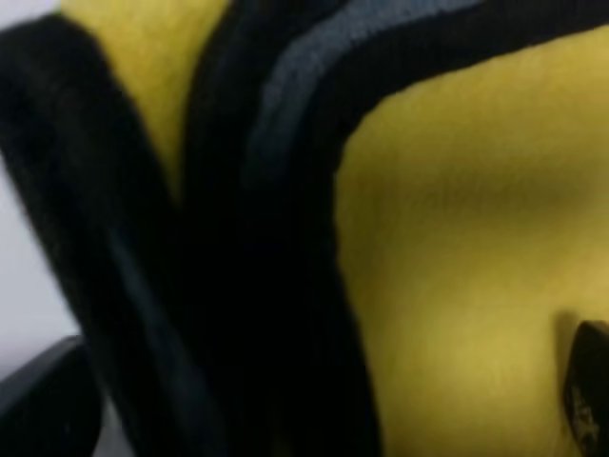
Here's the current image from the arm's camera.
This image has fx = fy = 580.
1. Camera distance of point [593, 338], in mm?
112 mm
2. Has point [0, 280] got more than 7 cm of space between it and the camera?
yes
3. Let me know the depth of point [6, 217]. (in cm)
10.6 cm
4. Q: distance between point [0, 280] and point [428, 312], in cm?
8.3 cm
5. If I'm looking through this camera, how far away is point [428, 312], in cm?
12.0 cm
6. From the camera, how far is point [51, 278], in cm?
11.2 cm
